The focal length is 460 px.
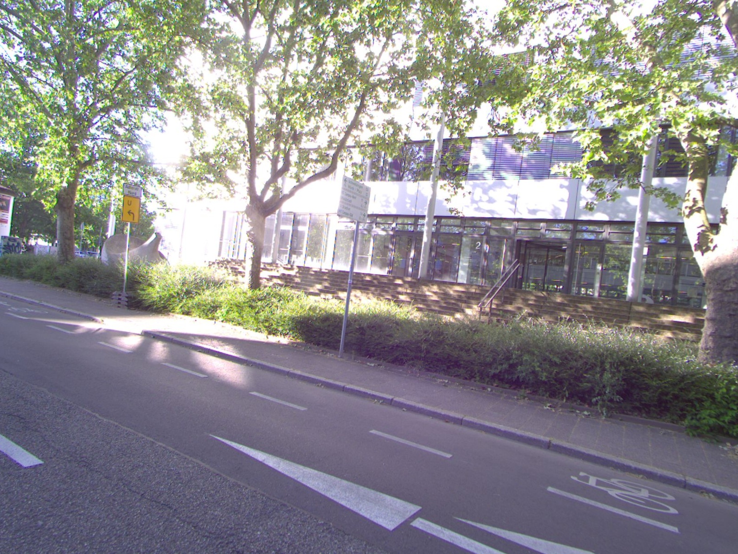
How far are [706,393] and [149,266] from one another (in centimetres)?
1510

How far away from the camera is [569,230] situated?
22074 mm

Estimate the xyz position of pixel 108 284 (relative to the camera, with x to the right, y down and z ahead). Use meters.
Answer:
(-8.18, 0.22, 14.12)

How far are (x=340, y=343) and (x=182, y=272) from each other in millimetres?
5959

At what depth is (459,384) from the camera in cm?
825

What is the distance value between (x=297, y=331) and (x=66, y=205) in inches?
486

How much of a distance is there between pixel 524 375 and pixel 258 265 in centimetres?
741

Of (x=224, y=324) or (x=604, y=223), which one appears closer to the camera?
(x=224, y=324)

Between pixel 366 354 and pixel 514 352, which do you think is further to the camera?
pixel 366 354

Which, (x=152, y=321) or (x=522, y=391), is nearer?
(x=522, y=391)

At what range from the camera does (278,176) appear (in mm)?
12078

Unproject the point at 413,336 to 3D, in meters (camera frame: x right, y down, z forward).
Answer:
(0.92, 1.17, 9.30)

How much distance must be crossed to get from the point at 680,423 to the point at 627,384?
32.7 inches

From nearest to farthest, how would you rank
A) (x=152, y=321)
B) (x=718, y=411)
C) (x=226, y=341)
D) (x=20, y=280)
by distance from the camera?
(x=718, y=411), (x=226, y=341), (x=152, y=321), (x=20, y=280)

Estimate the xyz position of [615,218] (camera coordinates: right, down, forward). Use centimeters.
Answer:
(1006, -227, 1879)

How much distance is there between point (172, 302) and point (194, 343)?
387cm

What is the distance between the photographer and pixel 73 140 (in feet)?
55.9

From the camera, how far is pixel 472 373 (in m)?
8.40

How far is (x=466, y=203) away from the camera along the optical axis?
72.4ft

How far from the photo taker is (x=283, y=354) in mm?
9175

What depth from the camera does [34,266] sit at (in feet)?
57.0

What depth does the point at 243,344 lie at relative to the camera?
9814mm

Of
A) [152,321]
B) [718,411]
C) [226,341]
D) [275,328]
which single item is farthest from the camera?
[152,321]
